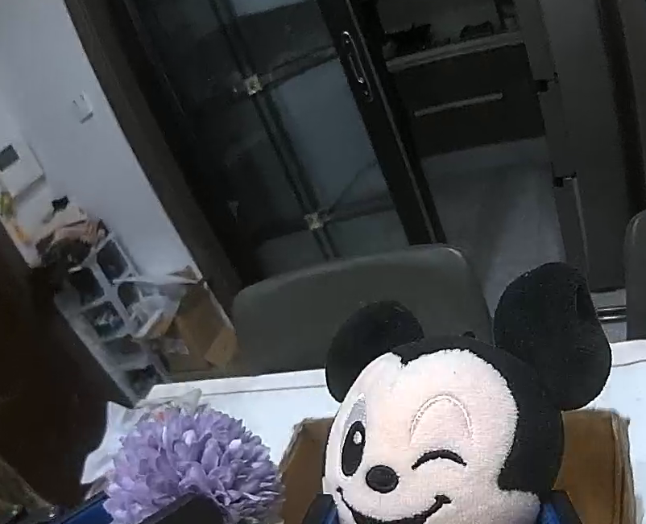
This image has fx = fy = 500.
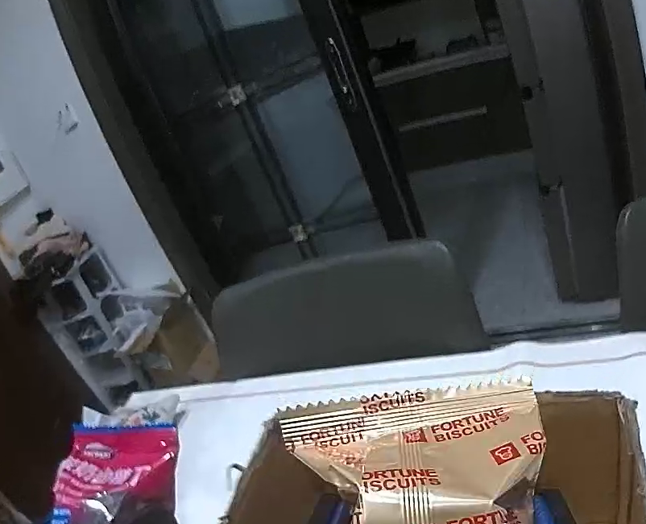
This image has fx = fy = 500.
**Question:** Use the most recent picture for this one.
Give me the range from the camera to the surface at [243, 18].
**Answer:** 136.2 cm.

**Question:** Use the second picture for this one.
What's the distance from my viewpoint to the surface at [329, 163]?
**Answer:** Somewhere near 153.8 cm.

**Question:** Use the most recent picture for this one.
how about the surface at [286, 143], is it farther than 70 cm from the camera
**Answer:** Yes

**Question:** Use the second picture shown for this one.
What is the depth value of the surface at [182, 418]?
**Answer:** Looks like 67.7 cm.

